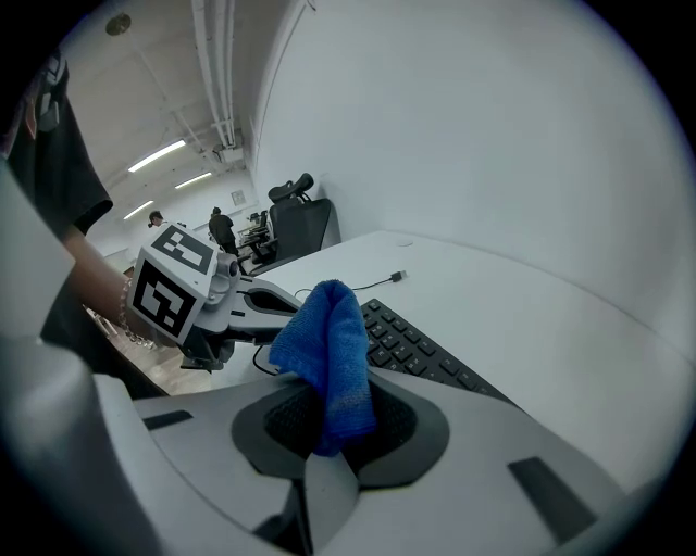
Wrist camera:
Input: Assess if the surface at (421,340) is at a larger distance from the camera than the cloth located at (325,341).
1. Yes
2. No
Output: 1.
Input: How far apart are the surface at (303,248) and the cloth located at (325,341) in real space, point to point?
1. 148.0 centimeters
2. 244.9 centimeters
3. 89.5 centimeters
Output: 3.
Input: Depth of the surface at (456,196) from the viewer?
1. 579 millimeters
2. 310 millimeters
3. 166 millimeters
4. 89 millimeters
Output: 2.
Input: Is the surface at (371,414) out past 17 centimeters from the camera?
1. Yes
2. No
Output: 2.
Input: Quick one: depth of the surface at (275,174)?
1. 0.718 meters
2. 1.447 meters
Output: 2.
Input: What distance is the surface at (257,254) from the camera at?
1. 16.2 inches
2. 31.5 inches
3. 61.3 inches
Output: 3.
